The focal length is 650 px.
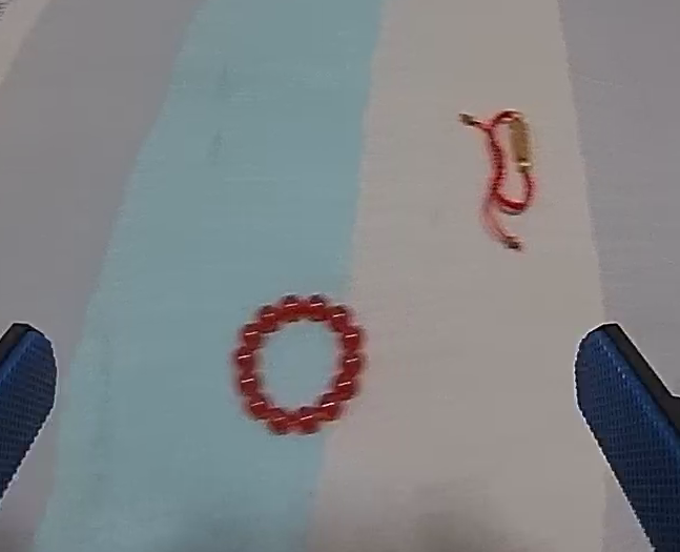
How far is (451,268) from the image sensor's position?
371 mm

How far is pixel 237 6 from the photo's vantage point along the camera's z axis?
486mm

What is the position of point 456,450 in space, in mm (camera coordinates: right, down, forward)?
(60, 92, 325)

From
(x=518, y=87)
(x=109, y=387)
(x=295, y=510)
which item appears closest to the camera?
(x=295, y=510)

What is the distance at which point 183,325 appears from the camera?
0.358 m

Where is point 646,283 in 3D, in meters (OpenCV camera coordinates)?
(0.184, 0.010, 0.361)

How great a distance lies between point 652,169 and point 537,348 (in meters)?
0.157

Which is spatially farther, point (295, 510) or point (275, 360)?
point (275, 360)

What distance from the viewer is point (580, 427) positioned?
32.5cm

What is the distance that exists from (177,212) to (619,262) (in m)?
0.273

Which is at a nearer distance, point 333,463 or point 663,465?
point 663,465

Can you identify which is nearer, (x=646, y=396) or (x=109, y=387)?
(x=646, y=396)

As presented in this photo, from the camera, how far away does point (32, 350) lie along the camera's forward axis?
0.102 m

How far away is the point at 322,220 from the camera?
1.278 feet

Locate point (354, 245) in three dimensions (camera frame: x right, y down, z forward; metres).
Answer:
(0.009, -0.018, 0.380)

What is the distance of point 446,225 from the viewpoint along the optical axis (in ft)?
1.259

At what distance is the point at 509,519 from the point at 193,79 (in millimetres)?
358

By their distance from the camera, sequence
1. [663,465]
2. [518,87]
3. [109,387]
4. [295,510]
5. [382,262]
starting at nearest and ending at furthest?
[663,465] < [295,510] < [109,387] < [382,262] < [518,87]

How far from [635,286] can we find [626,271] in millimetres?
11

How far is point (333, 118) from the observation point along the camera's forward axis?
42.8 cm

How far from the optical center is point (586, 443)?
0.322 meters

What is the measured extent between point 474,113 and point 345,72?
9.8 centimetres

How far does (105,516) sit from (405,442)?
16.1cm
